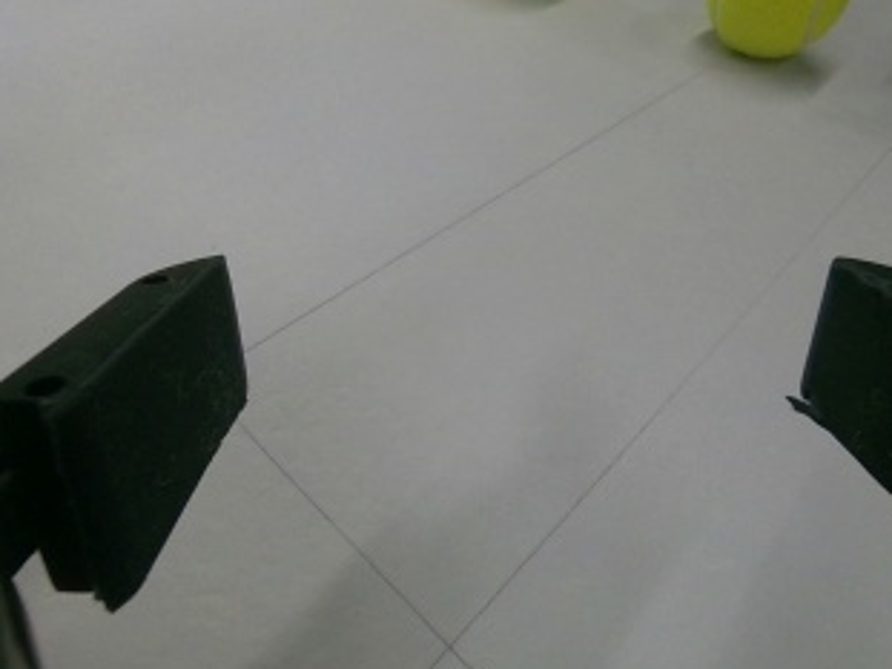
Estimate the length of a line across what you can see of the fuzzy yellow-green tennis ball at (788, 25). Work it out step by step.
Real span ≈ 5.4 cm
Opposite edges: (715, 25), (833, 25)
Span in pixels = 833 - 715 = 118 px
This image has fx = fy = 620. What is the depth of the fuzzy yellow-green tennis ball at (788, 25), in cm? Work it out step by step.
Depth = focal length * real span / span in pixels = 620 * 5.4 / 118 = 28.4 cm
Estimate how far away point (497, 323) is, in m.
0.18
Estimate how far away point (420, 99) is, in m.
0.26
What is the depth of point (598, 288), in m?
0.20
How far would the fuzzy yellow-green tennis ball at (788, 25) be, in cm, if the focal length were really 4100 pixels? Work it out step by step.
Depth = focal length * real span / span in pixels = 4100 * 5.4 / 118 = 187.6 cm
